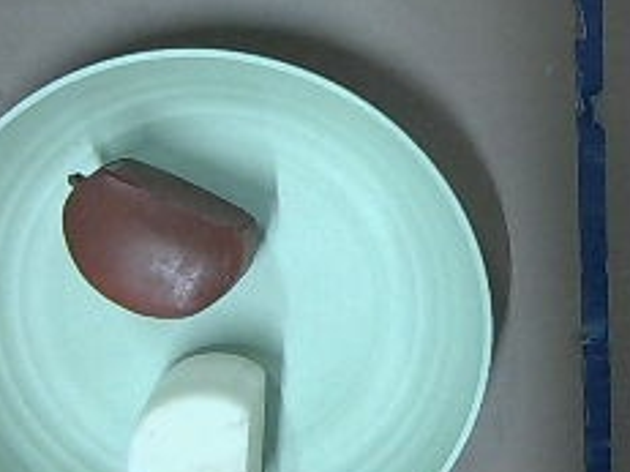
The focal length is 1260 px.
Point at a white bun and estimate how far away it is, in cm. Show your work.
Position in the image: (200, 437)
Opposite edges: (140, 421), (262, 459)
Apparent size = √((262 − 140)² + (459 − 421)²) = 128 px
True size ≈ 4.4 cm
Distance from the camera = focal length × true size ÷ apparent size = 1260 × 4.4 ÷ 128 = 43.3 cm
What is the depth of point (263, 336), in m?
0.468
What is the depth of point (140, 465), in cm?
43.6
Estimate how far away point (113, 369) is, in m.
0.469
